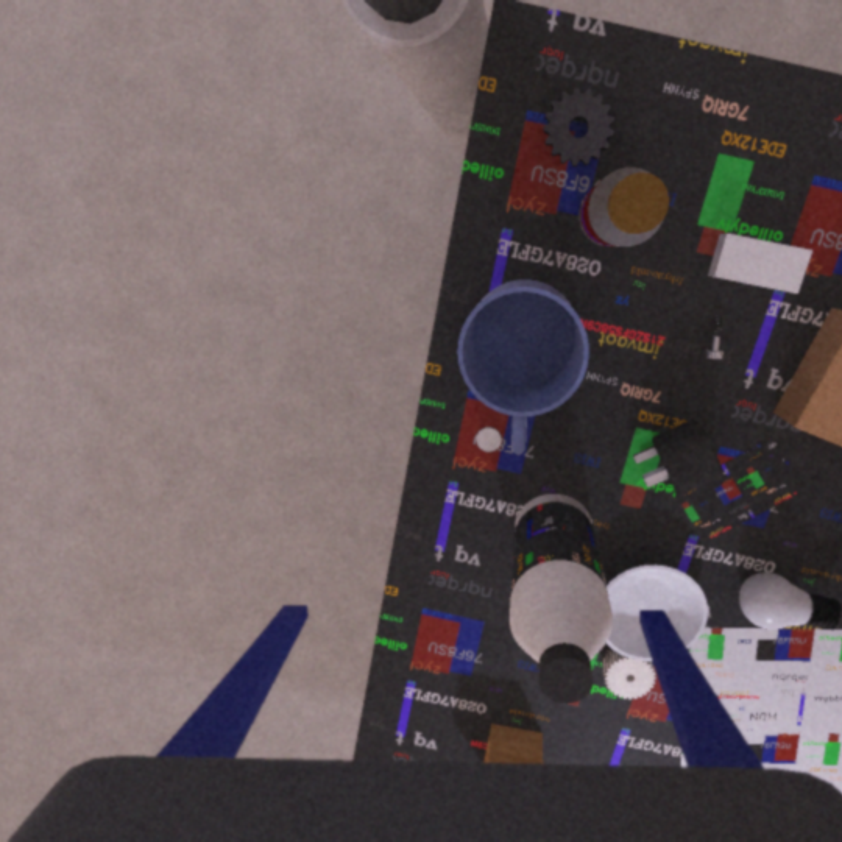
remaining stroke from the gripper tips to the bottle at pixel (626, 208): 7.3 in
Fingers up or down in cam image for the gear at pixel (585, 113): up
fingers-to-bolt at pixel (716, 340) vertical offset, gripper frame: up: 1.2 in
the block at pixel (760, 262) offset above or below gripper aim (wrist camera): up: 3.4 in
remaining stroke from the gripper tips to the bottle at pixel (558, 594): 6.8 in
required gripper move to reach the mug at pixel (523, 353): right: 0.8 in, up: 0.8 in, forward: 12.1 in
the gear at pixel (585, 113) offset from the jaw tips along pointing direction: 11.8 in
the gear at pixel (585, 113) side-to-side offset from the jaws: right: 2.4 in
